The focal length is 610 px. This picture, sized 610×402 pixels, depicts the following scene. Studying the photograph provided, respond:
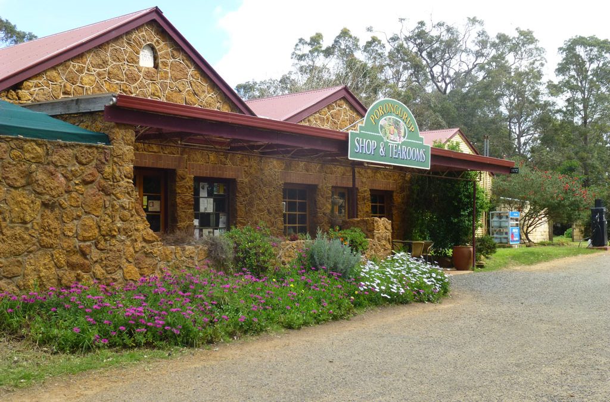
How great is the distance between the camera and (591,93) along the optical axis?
47062 mm

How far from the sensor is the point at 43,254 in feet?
23.9

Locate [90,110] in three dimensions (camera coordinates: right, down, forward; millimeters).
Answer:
(-2904, -1225, 8227)

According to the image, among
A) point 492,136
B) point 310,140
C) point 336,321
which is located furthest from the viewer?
point 492,136

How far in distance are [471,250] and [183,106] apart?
968 centimetres

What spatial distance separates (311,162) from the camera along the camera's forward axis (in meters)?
14.6

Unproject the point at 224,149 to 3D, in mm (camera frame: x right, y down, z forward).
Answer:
(-1568, -1006, 11812)

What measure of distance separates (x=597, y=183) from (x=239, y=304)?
1482 inches

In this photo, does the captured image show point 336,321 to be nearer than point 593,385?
No

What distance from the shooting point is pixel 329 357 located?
20.5 ft

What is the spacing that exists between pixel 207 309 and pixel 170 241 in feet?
9.07

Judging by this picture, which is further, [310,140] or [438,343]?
[310,140]

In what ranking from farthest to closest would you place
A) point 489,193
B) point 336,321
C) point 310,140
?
point 489,193 → point 310,140 → point 336,321

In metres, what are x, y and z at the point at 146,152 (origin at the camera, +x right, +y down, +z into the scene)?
(-2.85, -0.87, 10.94)

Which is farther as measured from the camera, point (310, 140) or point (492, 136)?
point (492, 136)

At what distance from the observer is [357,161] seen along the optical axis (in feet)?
47.7

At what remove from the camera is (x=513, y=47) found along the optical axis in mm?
50375

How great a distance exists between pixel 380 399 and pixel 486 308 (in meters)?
5.23

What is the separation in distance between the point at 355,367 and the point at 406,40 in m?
47.4

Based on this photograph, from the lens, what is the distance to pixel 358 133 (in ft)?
38.7

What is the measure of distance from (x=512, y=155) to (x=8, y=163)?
44409 mm

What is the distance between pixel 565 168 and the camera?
1548 inches

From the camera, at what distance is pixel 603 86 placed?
46719 mm
